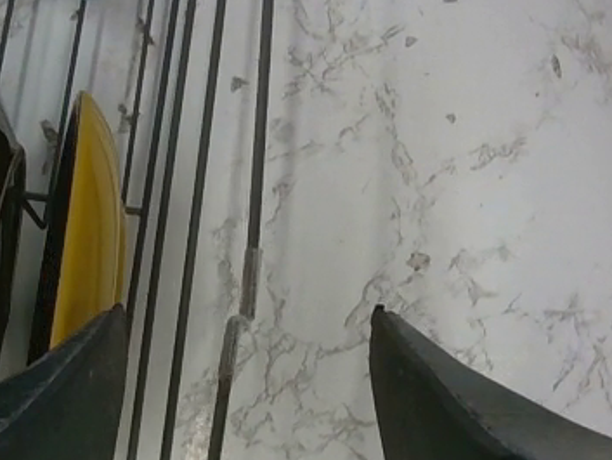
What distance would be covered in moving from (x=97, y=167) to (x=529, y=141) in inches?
10.98

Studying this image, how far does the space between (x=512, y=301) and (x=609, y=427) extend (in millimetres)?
84

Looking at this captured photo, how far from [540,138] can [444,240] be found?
0.088 m

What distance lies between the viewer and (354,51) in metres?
0.364

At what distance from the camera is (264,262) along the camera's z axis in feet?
1.066

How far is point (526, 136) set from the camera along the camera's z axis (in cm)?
38.7

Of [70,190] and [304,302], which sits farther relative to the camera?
[304,302]

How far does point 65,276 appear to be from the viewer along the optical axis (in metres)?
0.152

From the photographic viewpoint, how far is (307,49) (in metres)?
0.355

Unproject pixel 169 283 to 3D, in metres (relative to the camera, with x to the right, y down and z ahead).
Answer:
(-0.063, 0.025, 0.308)

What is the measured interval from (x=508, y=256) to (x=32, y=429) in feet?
1.044

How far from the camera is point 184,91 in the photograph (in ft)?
1.079

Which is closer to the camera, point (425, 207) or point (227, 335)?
point (227, 335)

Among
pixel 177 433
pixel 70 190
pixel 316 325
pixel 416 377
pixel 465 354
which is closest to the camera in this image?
pixel 416 377

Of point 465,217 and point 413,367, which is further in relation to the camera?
point 465,217

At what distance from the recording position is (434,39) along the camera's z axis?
38.2cm

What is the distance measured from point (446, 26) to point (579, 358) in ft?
0.637

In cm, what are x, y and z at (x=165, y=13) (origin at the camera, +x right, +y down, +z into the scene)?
(-7.0, -10.8, 33.5)

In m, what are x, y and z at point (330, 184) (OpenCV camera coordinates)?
(0.012, -0.023, 0.344)

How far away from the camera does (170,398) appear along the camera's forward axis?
0.979 feet

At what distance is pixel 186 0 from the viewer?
339 millimetres

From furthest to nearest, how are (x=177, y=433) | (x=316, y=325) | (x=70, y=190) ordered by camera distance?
1. (x=316, y=325)
2. (x=177, y=433)
3. (x=70, y=190)

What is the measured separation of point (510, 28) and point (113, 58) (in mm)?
227
